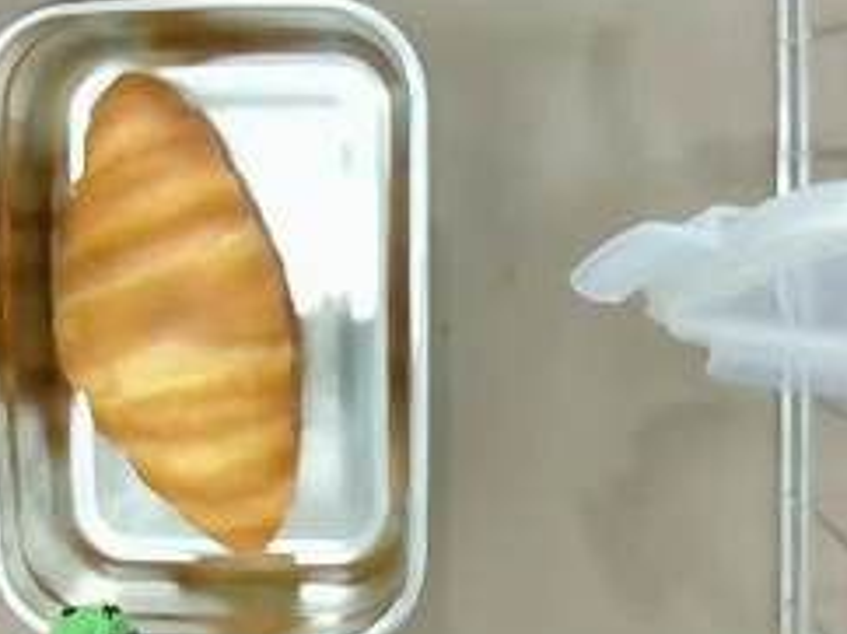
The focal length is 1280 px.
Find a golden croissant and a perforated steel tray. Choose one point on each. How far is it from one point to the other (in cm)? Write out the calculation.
Golden croissant: pixel (173, 299), depth ≈ 34.9 cm
Perforated steel tray: pixel (313, 82), depth ≈ 38.9 cm
Gap across the image ≈ 7.6 cm
Depth gap = 38.9 − 34.9 = 4.0 cm
Distance = √(gap across the image² + depth gap²) = √(7.6² + 4.0²) = 8.6 cm
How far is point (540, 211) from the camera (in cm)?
39.7
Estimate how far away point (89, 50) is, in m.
0.370
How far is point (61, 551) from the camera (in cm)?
39.1
